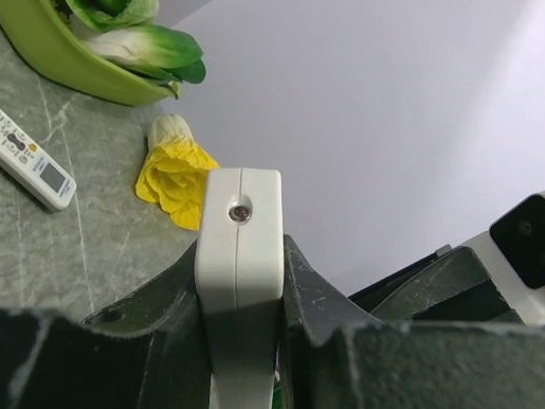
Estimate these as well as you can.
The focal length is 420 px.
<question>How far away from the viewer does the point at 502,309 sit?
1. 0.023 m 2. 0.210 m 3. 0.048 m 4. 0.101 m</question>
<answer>2</answer>
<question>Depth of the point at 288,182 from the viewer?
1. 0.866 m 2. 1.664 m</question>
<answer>1</answer>
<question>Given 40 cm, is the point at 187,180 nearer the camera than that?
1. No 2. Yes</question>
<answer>1</answer>
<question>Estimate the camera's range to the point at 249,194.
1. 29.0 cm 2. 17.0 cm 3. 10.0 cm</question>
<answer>3</answer>
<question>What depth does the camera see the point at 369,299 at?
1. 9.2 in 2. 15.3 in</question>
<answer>1</answer>
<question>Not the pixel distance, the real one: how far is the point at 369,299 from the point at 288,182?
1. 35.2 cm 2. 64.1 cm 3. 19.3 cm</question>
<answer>2</answer>
